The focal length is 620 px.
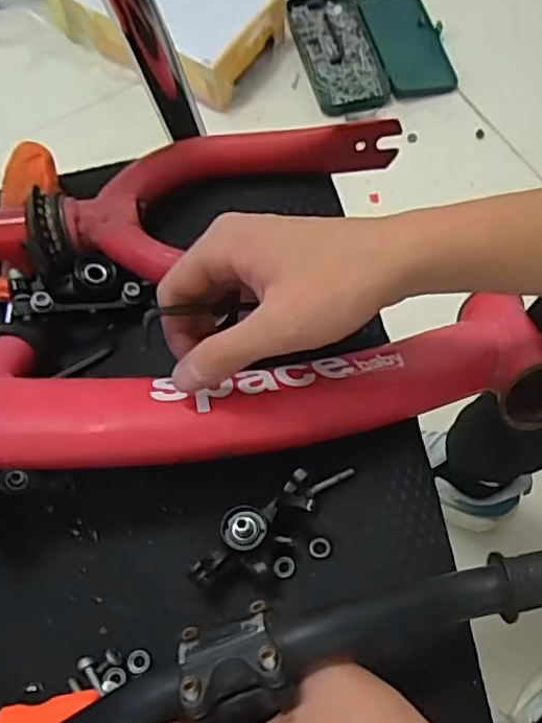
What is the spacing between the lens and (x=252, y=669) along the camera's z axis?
0.741 ft

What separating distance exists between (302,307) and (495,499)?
1.719 ft

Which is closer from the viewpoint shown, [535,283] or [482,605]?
[482,605]

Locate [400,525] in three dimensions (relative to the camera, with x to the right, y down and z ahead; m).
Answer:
(0.075, 0.096, 0.338)

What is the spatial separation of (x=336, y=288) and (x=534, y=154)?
37.94 inches

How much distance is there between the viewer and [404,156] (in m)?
1.09

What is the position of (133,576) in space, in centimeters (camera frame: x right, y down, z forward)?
(-7.6, 12.4, 33.9)

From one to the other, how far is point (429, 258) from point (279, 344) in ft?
0.26

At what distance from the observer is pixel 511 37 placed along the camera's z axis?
3.920ft

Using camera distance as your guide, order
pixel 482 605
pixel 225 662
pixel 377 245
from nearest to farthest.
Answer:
pixel 225 662 < pixel 482 605 < pixel 377 245

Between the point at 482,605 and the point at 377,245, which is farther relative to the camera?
the point at 377,245

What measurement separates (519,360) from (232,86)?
0.88 m

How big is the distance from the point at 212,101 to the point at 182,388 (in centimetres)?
91.0

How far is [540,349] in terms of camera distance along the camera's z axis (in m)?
0.36

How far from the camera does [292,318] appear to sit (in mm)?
284

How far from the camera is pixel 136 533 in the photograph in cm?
34.9

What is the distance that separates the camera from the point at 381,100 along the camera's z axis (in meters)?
1.13

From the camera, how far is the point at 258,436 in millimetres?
319

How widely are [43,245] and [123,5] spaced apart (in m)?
0.14

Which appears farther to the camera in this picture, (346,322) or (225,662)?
(346,322)

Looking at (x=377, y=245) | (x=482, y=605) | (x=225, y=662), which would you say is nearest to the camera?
(x=225, y=662)

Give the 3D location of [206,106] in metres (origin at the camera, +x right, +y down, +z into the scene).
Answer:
(-0.094, -0.390, 1.118)

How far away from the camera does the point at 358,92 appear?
3.723 ft
